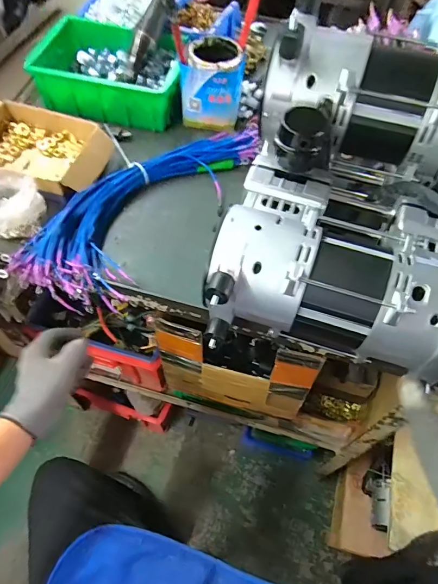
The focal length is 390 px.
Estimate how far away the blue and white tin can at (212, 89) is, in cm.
66.0
